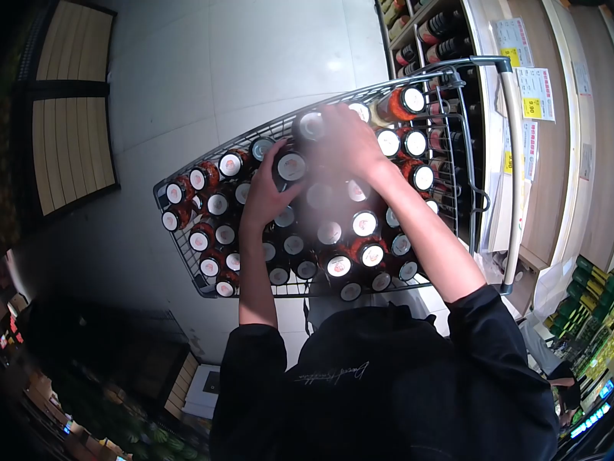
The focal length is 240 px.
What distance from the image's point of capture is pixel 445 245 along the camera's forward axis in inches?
10.64

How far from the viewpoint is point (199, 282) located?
664 millimetres

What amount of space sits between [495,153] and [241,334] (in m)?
0.703

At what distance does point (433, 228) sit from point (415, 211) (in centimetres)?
3.4

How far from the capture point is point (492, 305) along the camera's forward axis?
0.231m

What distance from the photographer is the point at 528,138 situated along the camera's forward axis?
13.35 inches

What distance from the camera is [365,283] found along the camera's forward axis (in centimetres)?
49.1

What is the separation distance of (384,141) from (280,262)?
0.381m

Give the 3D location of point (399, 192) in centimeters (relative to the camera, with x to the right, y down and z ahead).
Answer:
(12.5, -5.1, 30.1)

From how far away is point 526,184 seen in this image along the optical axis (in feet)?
1.512

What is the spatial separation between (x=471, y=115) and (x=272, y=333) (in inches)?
29.22

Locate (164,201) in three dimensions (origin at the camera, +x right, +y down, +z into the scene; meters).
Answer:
(-0.396, -0.076, 0.565)

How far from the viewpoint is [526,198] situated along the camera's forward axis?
1.541 ft

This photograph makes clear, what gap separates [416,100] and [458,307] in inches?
15.00

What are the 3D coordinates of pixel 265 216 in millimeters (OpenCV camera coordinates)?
(-70, -24, 391)

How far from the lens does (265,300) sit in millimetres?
412

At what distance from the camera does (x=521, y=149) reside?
10.81 inches
